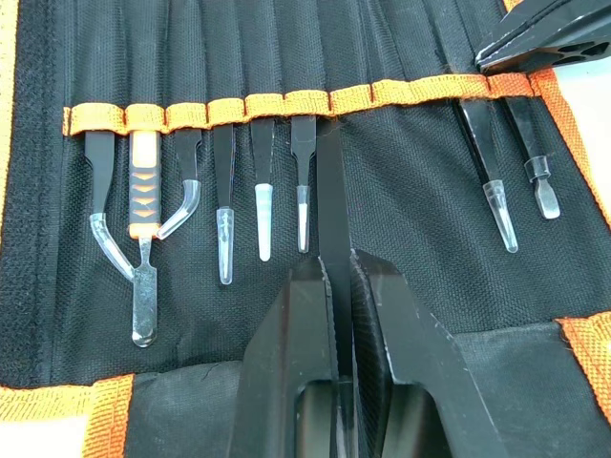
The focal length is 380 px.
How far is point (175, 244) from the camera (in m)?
0.12
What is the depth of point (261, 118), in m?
0.13
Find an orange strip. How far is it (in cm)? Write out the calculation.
Pixel: (88, 116)
Opposite edges: (63, 123), (530, 86)
Apparent span = √((530 - 63)² + (123 - 86)²) = 468 px
True span ≈ 16.2 cm
Depth = focal length × true span / apparent span = 380 × 16.2 / 468 = 13.2 cm
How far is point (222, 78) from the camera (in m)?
0.13
